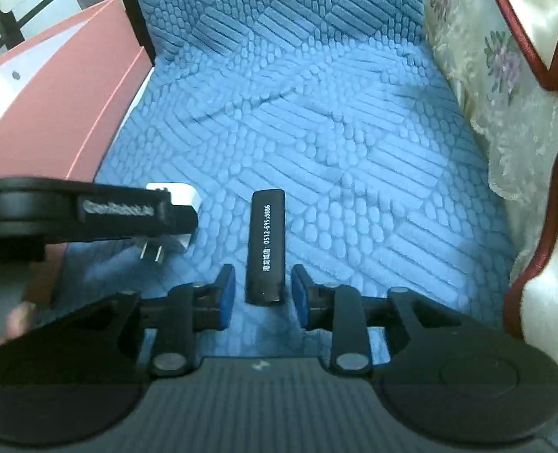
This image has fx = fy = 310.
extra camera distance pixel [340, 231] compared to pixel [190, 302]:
0.13 m
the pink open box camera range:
0.21 m
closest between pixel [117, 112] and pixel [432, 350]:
pixel [432, 350]
